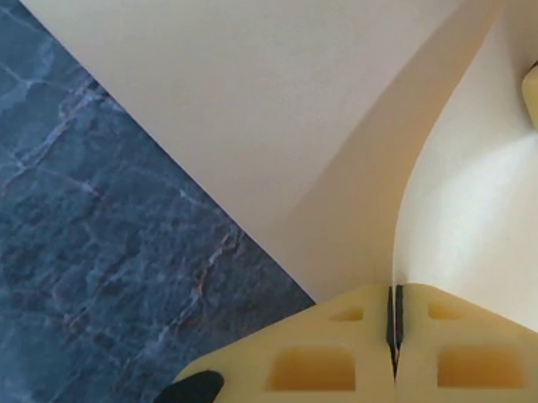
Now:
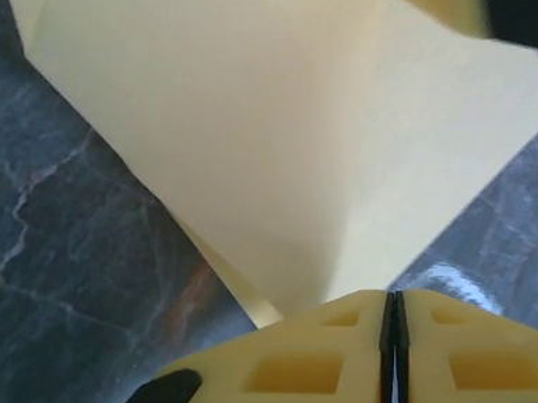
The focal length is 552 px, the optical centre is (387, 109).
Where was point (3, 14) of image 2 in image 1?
[267, 272]
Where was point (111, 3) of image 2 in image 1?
[346, 243]
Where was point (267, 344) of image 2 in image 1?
on the gripper
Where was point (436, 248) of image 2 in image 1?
out of view
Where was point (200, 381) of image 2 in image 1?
on the gripper
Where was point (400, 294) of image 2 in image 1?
on the gripper
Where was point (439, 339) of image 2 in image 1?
on the gripper
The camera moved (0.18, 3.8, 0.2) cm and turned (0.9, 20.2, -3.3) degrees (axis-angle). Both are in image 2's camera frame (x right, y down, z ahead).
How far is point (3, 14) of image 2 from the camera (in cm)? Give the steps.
Match in image 1: (267, 272)
Lens distortion: small
Without the rotation = (267, 272) rotated by (-0.9, -20.2, 3.3) degrees = (23, 294)
Shift in y = 294 - 14 = 280 px
Pixels from centre = 294 - 109 = 185 px
Depth = (focal length * move down - pixels from centre * move ahead) / shift = (552 * 3.8 - 185 * 0.2) / 280 = (2097.6 - 37) / 280 = 2060.6 / 280 = 7.4 cm
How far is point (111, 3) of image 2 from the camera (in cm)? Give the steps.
Match in image 1: (346, 243)
Lens distortion: small
Without the rotation = (346, 243) rotated by (-0.9, -20.2, 3.3) degrees = (126, 257)
Shift in y = 257 - 3 = 254 px
Pixels from centre = 257 - 109 = 148 px
Depth = (focal length * move down - pixels from centre * move ahead) / shift = (552 * 3.8 - 148 * 0.2) / 254 = (2097.6 - 29.6) / 254 = 2068 / 254 = 8.1 cm
